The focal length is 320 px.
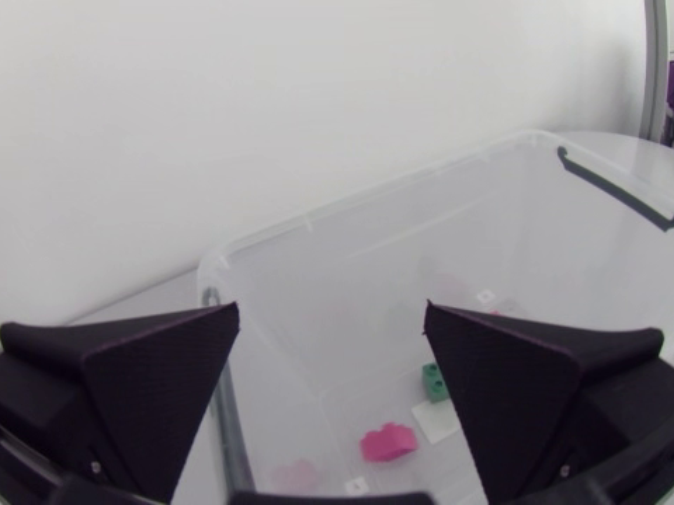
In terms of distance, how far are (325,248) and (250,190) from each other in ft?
0.938

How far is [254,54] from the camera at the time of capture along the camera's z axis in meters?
0.338

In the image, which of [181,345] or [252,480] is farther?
[252,480]

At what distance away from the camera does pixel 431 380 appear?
247mm

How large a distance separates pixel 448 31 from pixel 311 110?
274 mm

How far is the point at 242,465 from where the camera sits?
99 millimetres

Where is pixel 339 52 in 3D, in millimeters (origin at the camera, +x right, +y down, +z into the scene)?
(4, -275, 377)

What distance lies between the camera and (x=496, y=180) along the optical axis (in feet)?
0.742

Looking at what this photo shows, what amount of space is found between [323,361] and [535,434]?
23.0 centimetres

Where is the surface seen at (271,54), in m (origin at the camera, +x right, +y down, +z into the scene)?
(-0.084, -0.255, 0.346)

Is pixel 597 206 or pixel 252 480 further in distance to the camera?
pixel 597 206

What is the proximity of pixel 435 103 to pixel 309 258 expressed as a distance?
16.55 inches

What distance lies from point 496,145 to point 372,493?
11.34 inches

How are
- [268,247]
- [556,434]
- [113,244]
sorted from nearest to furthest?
[556,434] → [268,247] → [113,244]

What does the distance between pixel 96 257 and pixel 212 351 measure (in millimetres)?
460

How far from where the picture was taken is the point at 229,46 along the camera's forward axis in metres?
0.320

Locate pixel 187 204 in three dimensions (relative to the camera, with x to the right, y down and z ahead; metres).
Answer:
(-0.215, -0.067, 0.418)

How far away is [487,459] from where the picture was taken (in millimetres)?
64

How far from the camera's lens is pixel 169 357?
6.4 centimetres

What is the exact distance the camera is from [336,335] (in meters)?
0.250

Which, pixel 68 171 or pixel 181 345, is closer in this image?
pixel 181 345

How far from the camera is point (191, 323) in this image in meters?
0.075

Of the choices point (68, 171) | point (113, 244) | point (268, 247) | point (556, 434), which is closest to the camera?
point (556, 434)
